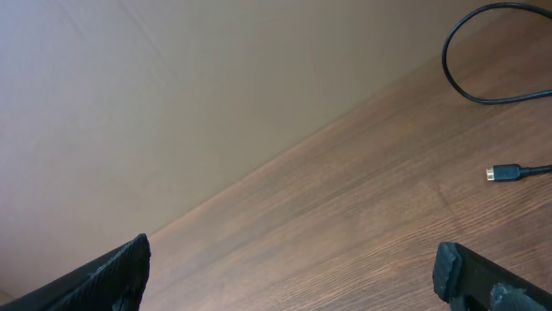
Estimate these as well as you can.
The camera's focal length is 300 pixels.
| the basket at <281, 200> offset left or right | Not in view. |
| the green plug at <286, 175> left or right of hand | Not in view. |
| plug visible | Yes. |
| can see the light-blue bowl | No. |
